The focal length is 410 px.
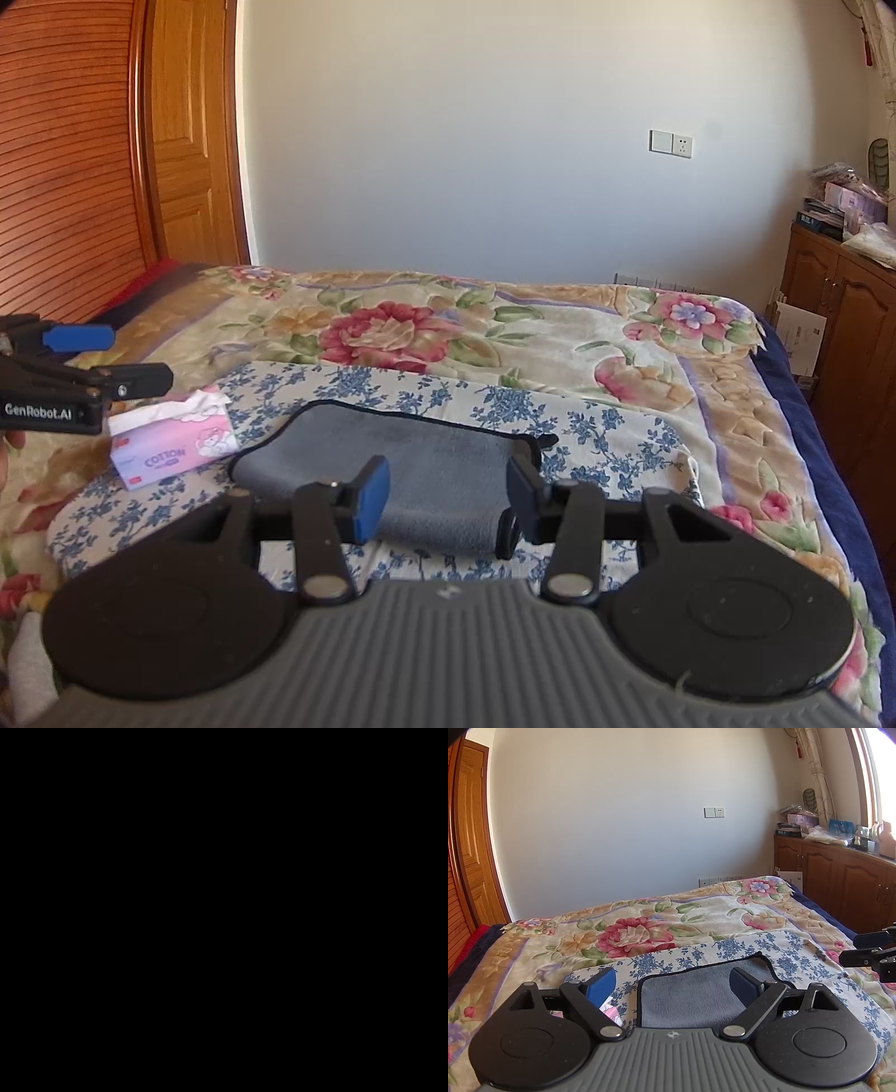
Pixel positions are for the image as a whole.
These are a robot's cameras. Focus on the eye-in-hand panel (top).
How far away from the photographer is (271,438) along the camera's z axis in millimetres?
453

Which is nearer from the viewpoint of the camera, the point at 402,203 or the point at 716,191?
the point at 716,191

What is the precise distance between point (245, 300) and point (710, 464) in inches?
38.80

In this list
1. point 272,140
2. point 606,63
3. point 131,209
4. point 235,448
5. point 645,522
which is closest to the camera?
point 645,522

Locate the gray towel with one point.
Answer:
[426,465]

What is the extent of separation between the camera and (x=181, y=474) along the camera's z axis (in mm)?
402

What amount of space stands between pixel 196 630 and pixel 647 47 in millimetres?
1800

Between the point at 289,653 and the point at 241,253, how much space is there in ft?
7.271

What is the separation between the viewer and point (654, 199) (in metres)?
1.385

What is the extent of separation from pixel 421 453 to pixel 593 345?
420 millimetres

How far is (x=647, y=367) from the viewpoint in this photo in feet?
2.125

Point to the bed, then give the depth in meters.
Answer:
(561, 330), 0.769 meters

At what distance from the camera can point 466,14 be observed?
3.958ft

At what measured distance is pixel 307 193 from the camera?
177.5cm

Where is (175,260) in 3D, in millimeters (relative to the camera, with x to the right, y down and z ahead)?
(-765, -287, 956)

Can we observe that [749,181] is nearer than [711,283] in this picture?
Yes

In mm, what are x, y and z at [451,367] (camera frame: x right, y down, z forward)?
(5, 6, 639)

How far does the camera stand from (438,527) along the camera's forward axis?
32.8 centimetres

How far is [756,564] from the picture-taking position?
50 millimetres
